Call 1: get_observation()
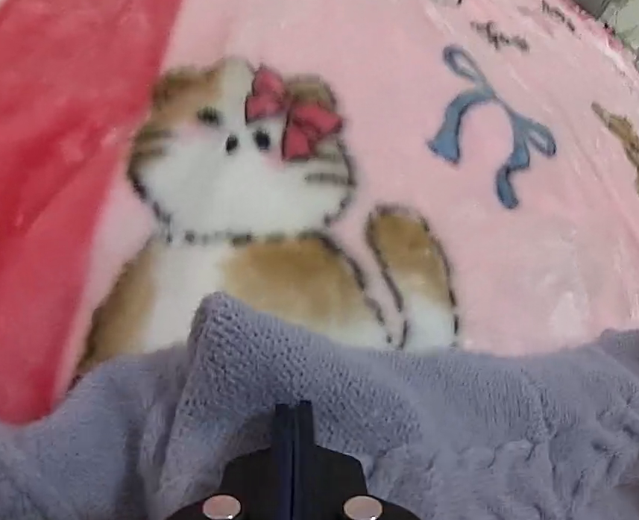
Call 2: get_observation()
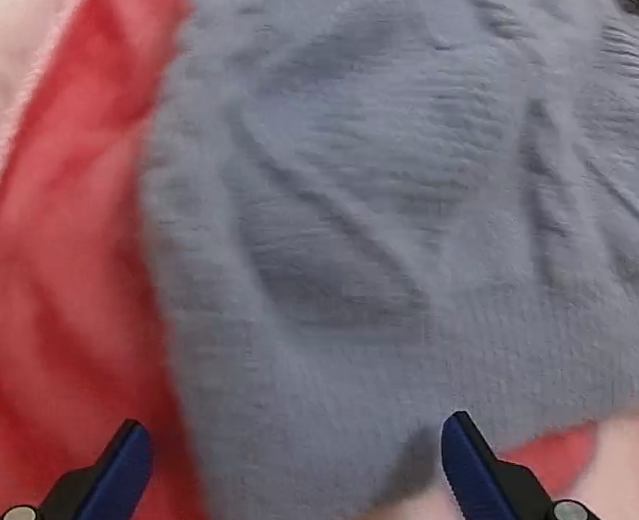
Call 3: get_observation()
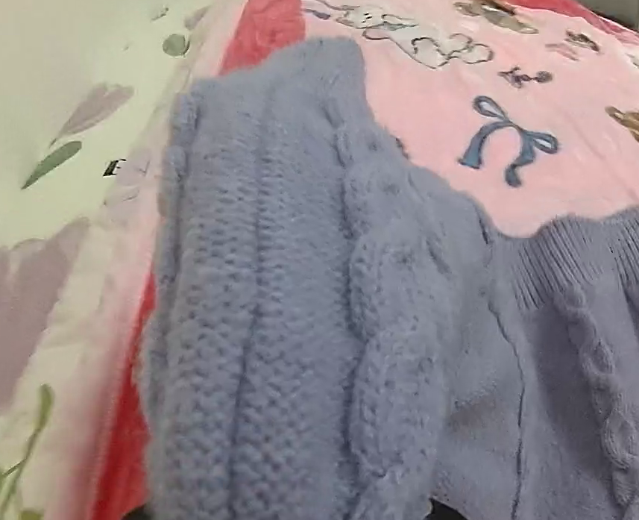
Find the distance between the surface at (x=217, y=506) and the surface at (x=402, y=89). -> 24.3 inches
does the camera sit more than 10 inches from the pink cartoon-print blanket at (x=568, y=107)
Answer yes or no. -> yes
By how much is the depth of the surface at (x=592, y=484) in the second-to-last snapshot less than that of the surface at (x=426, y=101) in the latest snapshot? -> 17.7 inches
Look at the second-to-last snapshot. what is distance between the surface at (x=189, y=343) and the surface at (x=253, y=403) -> 0.9 inches
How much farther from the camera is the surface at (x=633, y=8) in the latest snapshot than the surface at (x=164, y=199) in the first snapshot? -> 40.0 inches
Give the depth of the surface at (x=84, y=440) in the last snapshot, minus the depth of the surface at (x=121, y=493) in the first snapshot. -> 6.4 inches
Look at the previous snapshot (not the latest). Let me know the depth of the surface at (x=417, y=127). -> 5.6 inches
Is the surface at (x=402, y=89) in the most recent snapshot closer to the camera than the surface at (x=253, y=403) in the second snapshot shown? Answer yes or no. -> no
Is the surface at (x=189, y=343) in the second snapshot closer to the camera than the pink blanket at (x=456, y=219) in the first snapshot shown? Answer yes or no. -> yes
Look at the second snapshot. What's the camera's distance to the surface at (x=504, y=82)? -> 6.3 inches
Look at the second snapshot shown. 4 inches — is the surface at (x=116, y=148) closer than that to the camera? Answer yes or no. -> no
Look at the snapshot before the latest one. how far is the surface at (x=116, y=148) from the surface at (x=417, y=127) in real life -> 3.7 inches
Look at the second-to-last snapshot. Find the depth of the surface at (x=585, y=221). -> 5.9 inches
